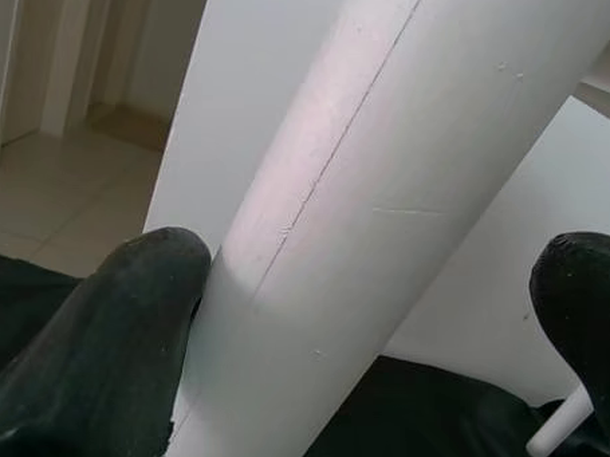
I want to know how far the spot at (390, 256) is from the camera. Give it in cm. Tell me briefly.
The depth is 8.4 centimetres.
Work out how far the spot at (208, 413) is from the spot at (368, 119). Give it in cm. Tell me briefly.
About 5.7 centimetres, straight-line.
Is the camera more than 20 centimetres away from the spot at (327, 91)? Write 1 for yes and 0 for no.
0
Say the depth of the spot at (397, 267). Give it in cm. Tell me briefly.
8.6 centimetres from the camera.
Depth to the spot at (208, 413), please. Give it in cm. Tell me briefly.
Somewhere near 9.6 centimetres.
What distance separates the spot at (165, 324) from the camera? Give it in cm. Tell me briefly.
Roughly 7.5 centimetres from the viewpoint.
